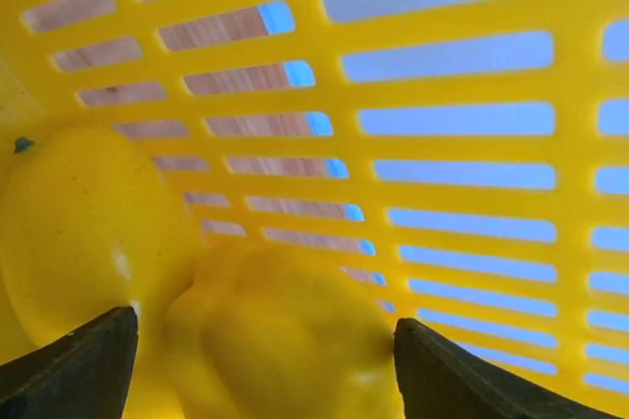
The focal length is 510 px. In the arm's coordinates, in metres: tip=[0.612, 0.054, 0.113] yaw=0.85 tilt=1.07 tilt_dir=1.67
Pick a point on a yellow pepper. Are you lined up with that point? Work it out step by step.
Yellow pepper: pixel (277, 343)
Spot straight below the gripper: (261, 323)
Gap right in the image ~ -0.013 m (measured parallel to the ground, though from here the point appears right of the landing spot)
Gap up in the image ~ 0.001 m
Image right, in the arm's axes = (cos(yaw), sin(yaw)) = (cos(0.85), sin(0.85)) = (0.660, 0.751)
Image up, in the arm's axes = (-sin(yaw), cos(yaw)) = (-0.751, 0.660)
Move = gap right * image right + gap up * image up = -0.013 * (0.660, 0.751) + 0.001 * (-0.751, 0.660) = (-0.009, -0.009) m
New position = tip + move = (0.612, 0.054) + (-0.009, -0.009) = (0.603, 0.045) m
Length of the move = sqrt((-0.009)**2 + (-0.009)**2) = 0.013 m
Lined up (within 0.02 m)? 0.013 < 0.02, so yes
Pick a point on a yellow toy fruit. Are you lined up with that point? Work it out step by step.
Yellow toy fruit: pixel (97, 236)
Spot straight below the gripper: (261, 323)
Gap right in the image ~ -0.028 m
Gap up in the image ~ 0.024 m
Image right, in the arm's axes = (cos(yaw), sin(yaw)) = (cos(0.85), sin(0.85)) = (0.660, 0.751)
Image up, in the arm's axes = (-sin(yaw), cos(yaw)) = (-0.751, 0.660)
Move = gap right * image right + gap up * image up = -0.028 * (0.660, 0.751) + 0.024 * (-0.751, 0.660) = (-0.037, -0.005) m
New position = tip + move = (0.612, 0.054) + (-0.037, -0.005) = (0.575, 0.049) m
Length of the move = sqrt((-0.037)**2 + (-0.005)**2) = 0.037 m
Lined up (within 0.02 m)? 0.037 >= 0.02, so no
